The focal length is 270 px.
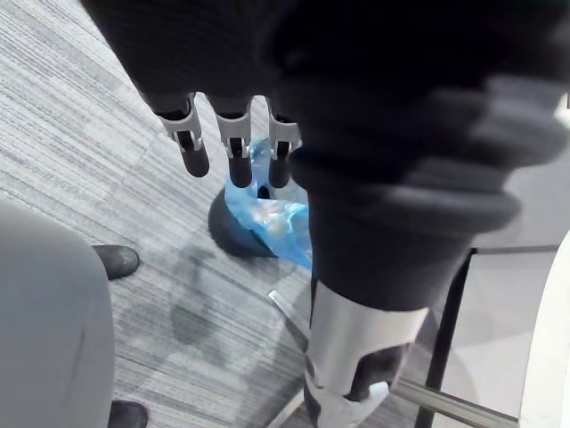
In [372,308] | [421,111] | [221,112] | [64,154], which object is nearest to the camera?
[421,111]

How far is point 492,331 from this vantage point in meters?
0.828

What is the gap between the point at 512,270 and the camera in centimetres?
87.6

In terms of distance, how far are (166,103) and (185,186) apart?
524 mm

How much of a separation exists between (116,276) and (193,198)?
214 millimetres

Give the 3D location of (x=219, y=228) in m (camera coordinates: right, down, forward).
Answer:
(-0.169, 0.013, 0.623)

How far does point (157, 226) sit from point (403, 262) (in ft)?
1.907

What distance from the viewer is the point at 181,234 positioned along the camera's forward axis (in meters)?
0.582

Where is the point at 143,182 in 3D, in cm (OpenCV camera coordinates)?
(-30.7, -8.4, 55.5)

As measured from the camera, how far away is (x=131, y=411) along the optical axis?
0.501 m

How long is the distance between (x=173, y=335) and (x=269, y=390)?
273mm

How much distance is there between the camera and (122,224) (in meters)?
0.530

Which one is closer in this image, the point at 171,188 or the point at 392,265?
the point at 392,265

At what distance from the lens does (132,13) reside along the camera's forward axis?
0.063m

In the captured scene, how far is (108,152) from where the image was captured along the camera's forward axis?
529 millimetres

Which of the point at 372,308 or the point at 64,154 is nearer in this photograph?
the point at 372,308

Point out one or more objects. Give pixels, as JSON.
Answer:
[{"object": "blue bag", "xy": [272, 219]}]

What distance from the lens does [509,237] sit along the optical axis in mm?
763
